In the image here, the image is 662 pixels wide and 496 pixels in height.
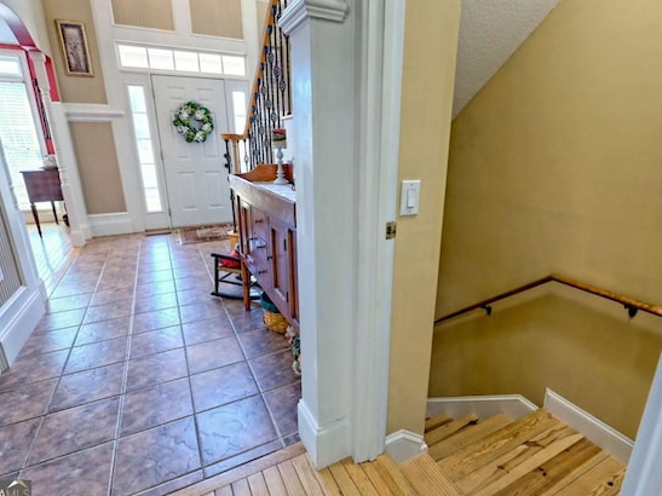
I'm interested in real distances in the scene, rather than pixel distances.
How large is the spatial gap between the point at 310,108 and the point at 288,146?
1.47m

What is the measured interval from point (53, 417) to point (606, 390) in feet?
8.99

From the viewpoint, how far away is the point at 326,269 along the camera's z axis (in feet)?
3.96

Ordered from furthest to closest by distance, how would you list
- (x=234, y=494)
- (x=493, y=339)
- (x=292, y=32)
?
(x=493, y=339), (x=234, y=494), (x=292, y=32)

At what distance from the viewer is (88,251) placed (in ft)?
13.9

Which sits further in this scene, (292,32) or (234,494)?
(234,494)

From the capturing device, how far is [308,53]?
103 centimetres

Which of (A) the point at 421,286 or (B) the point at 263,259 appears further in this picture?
(B) the point at 263,259

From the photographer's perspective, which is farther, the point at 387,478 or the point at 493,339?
the point at 493,339

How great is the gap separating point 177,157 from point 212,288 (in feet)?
8.70

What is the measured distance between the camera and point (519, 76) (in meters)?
1.95

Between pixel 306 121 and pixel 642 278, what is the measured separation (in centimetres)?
167

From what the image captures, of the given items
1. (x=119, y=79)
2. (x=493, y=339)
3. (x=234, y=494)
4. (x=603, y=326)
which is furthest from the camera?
(x=119, y=79)

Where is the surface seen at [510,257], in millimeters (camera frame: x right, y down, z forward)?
(1138, 58, 2197)

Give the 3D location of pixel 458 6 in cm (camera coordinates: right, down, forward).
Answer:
(40, -77, 110)

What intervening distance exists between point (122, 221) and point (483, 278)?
15.2 feet

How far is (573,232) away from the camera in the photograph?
71.9 inches

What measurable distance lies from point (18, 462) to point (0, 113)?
5.83 m

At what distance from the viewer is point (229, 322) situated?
259 cm

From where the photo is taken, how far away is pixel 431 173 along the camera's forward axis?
3.97ft

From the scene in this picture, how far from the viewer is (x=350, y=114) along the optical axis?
1.11 meters

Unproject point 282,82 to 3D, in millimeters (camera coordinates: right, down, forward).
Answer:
(-327, -1126, 2408)

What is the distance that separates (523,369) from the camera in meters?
2.20
